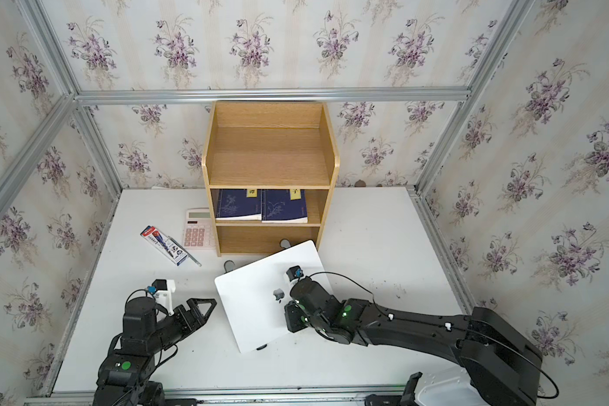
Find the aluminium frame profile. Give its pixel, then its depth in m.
(74, 99), 0.941 m
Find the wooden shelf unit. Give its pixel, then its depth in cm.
(271, 168), 83.5 cm
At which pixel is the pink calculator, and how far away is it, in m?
(198, 234), 1.067 m
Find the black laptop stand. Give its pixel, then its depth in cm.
(229, 266), 87.0 cm
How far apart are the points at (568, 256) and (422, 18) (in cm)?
67.9
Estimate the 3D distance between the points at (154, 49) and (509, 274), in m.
1.16
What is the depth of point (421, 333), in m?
0.50
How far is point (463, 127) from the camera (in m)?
1.04
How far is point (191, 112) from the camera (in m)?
1.04
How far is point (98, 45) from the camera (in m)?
0.87
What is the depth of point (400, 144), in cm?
114.4
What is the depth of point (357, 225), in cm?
111.7
